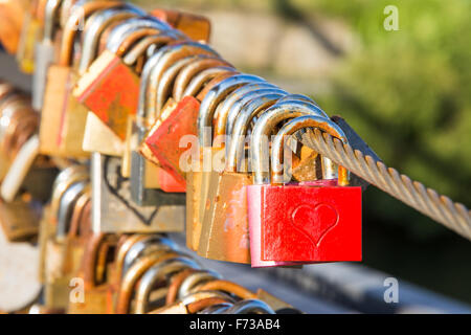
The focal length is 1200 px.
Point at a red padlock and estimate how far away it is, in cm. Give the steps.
Position in the image: (301, 206)
Endpoints: (262, 117), (321, 261)
Size in pixels = sqrt((321 - 262)^2 + (261 - 117)^2) = 156 px
Physical size: about 5.5 cm
Distance = focal length * physical size / size in pixels = 1200 * 5.5 / 156 = 42.3 cm
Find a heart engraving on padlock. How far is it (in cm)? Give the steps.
Position in the image: (125, 192)
Endpoints: (104, 162), (150, 224)
Size in pixels = sqrt((150 - 104)^2 + (224 - 162)^2) = 77 px
Physical size: about 3.7 cm
Distance = focal length * physical size / size in pixels = 1200 * 3.7 / 77 = 57.7 cm
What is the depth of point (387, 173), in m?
0.39
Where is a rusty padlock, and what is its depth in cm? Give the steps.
Position in the image: (233, 190)
Endpoints: (217, 259), (254, 87)
Size in pixels = sqrt((254 - 217)^2 + (259 - 87)^2) = 176 px
Physical size: about 6.6 cm
Distance = focal length * physical size / size in pixels = 1200 * 6.6 / 176 = 45.0 cm
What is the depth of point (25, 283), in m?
0.76
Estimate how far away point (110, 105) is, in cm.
54.7
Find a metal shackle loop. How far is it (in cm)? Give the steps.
Position in the image: (268, 130)
Endpoints: (253, 181), (295, 102)
Size in pixels = sqrt((295 - 253)^2 + (181 - 102)^2) = 89 px
Physical size: about 3.2 cm
Distance = focal length * physical size / size in pixels = 1200 * 3.2 / 89 = 43.1 cm
